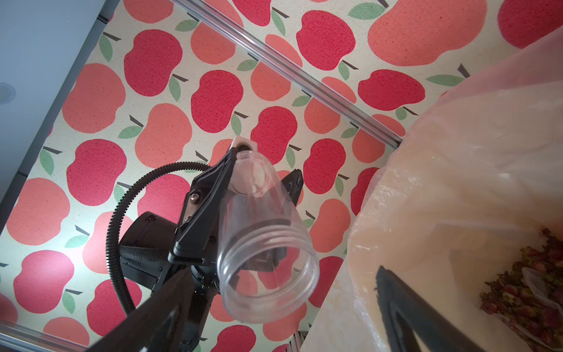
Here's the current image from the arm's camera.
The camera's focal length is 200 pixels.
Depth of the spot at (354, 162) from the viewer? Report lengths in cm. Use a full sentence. The distance from the camera to the spot at (354, 162) is 70.6 centimeters.
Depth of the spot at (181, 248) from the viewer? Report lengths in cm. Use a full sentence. The distance from the camera to the spot at (181, 248) is 13.9 centimeters.
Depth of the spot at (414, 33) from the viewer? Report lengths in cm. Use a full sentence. The distance from the camera to the spot at (414, 33) is 34.4 centimeters.
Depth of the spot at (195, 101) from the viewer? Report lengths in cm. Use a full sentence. The distance from the camera to the spot at (195, 101) is 61.4 centimeters.
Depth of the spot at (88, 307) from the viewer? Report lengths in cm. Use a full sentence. The distance from the camera to the spot at (88, 307) is 61.7 centimeters.
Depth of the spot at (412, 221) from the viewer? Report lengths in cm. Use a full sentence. The distance from the camera to the spot at (412, 221) is 22.4 centimeters.
